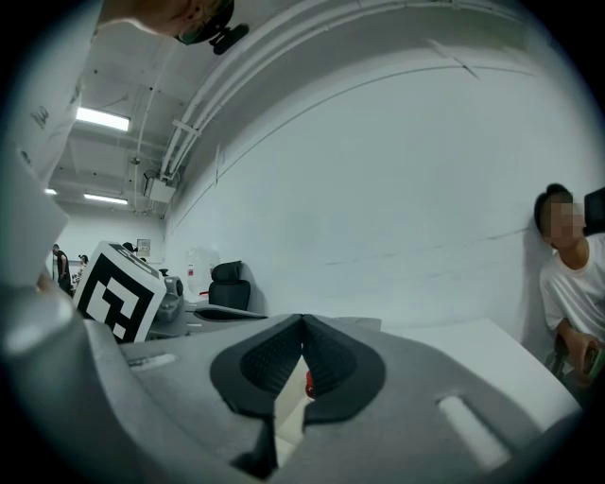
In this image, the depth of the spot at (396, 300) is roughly 49.9cm.
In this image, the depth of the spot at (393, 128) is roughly 52.6cm.
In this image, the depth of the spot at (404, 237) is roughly 50.6cm.
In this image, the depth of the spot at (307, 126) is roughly 79.5cm.
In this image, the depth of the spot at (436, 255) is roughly 43.3cm.
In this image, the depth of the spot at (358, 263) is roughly 59.7cm.
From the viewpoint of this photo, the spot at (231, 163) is 125.3cm away.
